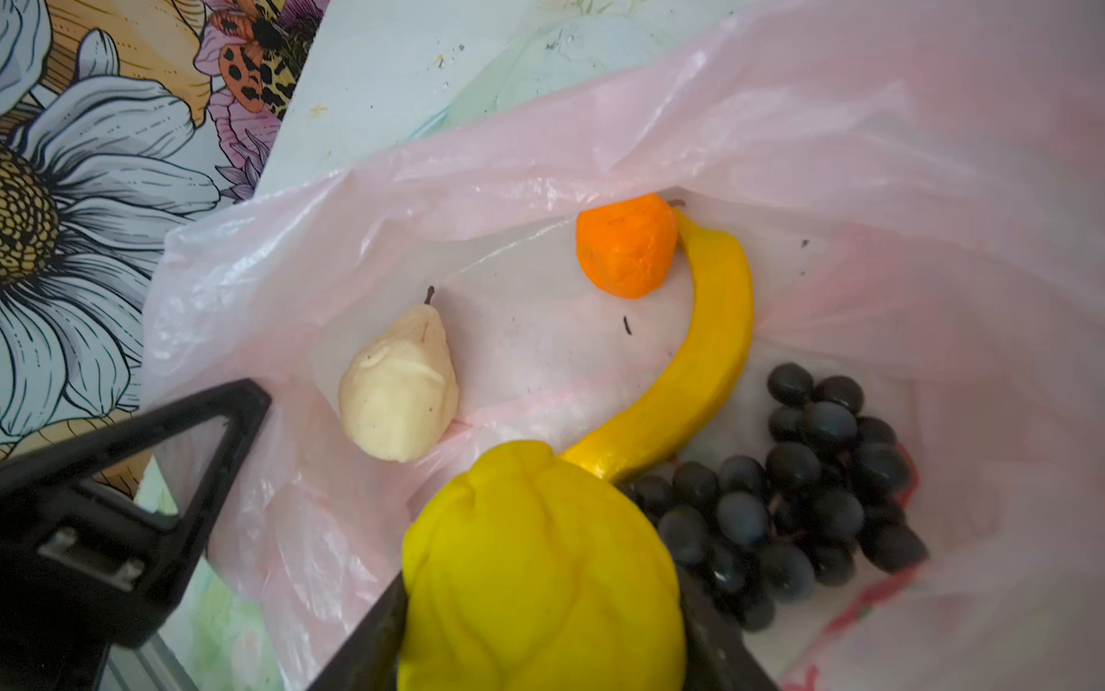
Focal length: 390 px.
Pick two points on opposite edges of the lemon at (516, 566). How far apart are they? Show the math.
True span ≈ 5.5 cm
Opposite edges: (403, 566), (673, 566)
Apparent span = 673 - 403 = 270 px
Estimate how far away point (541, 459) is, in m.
0.09
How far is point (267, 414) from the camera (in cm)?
16.7
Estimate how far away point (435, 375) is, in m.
0.21
